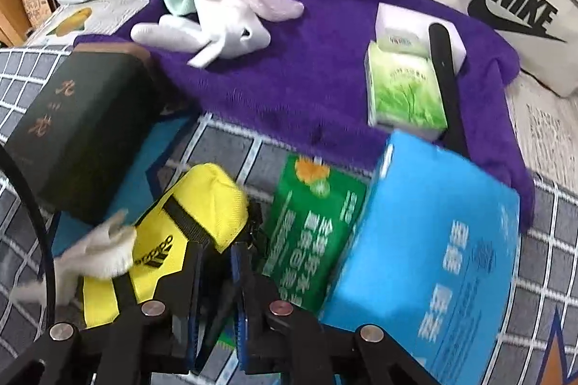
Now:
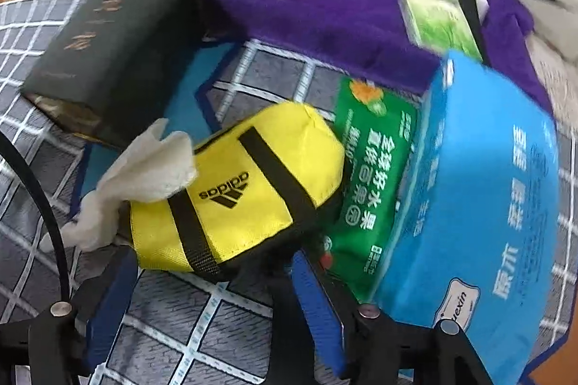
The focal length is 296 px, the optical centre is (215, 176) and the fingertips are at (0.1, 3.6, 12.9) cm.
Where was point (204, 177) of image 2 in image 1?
[140, 246]
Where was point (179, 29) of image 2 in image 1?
[133, 111]
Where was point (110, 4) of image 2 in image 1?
[68, 86]
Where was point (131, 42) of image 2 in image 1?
[83, 129]
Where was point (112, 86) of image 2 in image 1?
[69, 171]
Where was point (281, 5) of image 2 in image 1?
[223, 84]
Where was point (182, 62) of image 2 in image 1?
[137, 139]
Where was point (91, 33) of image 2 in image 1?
[49, 118]
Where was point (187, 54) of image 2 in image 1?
[144, 129]
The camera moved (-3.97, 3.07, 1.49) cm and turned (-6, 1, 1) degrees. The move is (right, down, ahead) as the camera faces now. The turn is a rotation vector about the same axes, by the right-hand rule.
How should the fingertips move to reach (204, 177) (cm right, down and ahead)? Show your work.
Same point in image 1: (140, 246)
Lens distortion: too large to triangulate
Depth ≈ 14.4 cm
Right of the camera = (x - centre x) * depth / focal length = (204 - 215) * 14.4 / 296 = -0.5 cm
Down from the camera = (y - centre y) * depth / focal length = (177 - 176) * 14.4 / 296 = 0.0 cm
From the fingertips = (right, down, depth) - fingertips = (-0.5, 0.0, 14.4) - (0.1, 3.6, 12.9) = (-0.6, -3.6, 1.5) cm
Between the fingers? no
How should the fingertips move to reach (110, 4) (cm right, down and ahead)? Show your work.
Same point in image 1: (68, 86)
Lens distortion: too large to triangulate
Depth ≈ 15.8 cm
Right of the camera ≈ -6.7 cm
Down from the camera ≈ -11.1 cm
From the fingertips = (right, down, depth) - fingertips = (-6.7, -11.1, 15.8) - (0.1, 3.6, 12.9) = (-6.8, -14.7, 2.9) cm
Between the fingers? no
